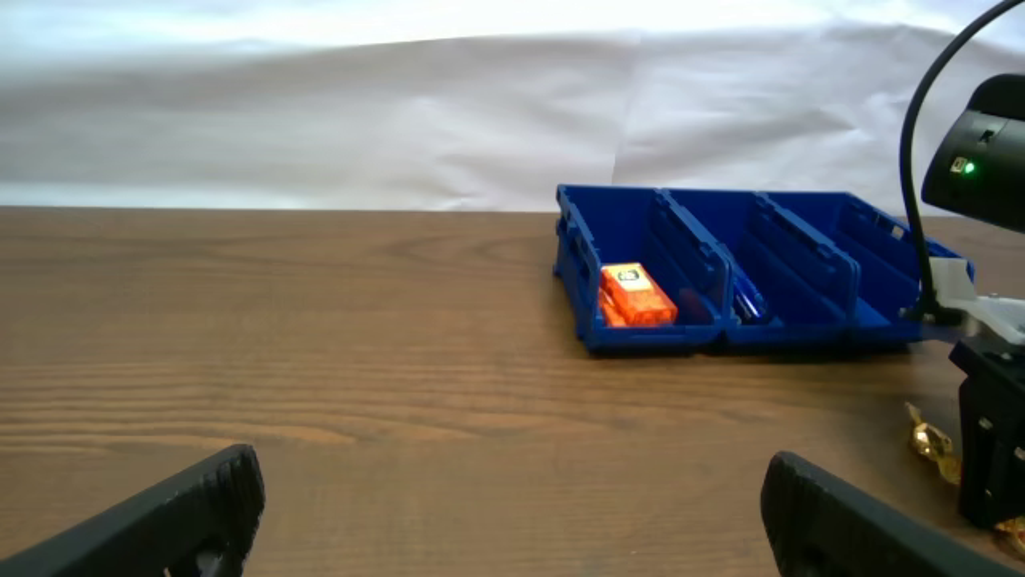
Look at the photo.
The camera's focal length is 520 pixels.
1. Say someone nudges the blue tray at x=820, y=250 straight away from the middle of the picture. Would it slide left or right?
right
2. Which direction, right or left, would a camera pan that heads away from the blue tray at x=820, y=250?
left
